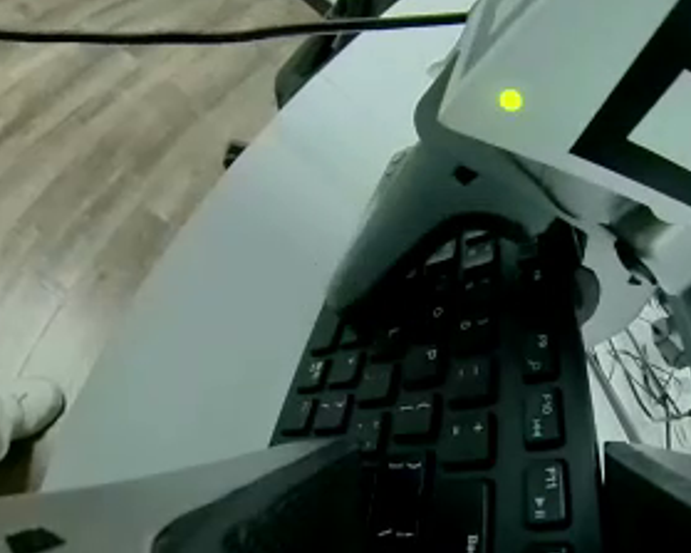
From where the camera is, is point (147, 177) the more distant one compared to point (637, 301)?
yes
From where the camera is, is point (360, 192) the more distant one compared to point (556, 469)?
yes
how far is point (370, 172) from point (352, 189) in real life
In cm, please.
about 3.0 centimetres
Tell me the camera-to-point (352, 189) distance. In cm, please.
about 27.3 centimetres
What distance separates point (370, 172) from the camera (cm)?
about 29.2 centimetres
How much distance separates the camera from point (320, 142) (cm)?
about 27.6 centimetres
